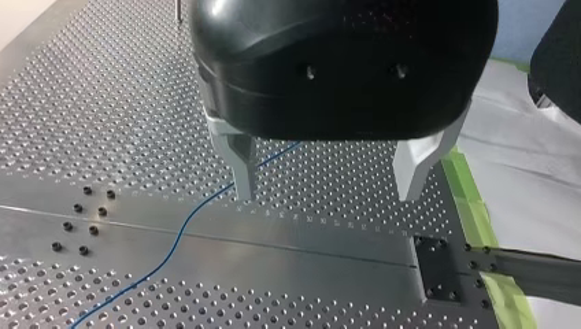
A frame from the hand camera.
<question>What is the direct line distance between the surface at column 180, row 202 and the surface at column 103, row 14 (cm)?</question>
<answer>54.7 cm</answer>
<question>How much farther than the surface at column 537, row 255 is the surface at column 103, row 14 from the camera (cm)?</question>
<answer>25.0 cm</answer>
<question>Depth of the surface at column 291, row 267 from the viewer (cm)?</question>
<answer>52.2 cm</answer>
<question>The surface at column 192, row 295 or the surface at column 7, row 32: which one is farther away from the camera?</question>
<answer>the surface at column 7, row 32</answer>
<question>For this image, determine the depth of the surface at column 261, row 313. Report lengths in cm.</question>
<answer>47.2 cm</answer>
